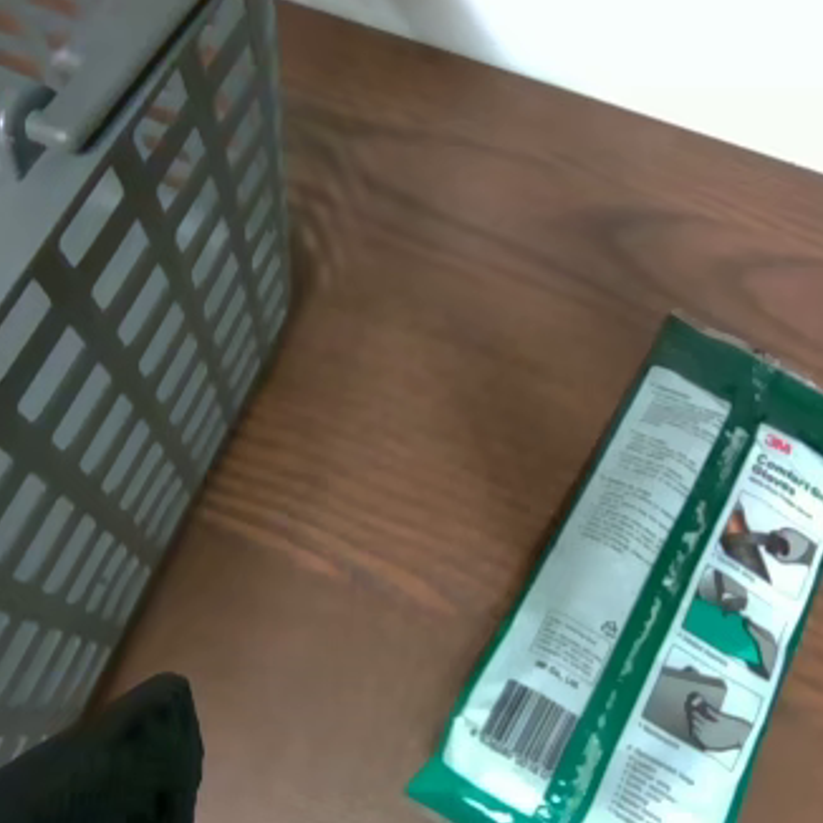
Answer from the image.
1. Considering only width, is the barcode narrow enough to pass between fingers opened to 70 millimeters?
yep
2. Centring the long green packet horizontally in the frame: does it need to travel right or left?
left
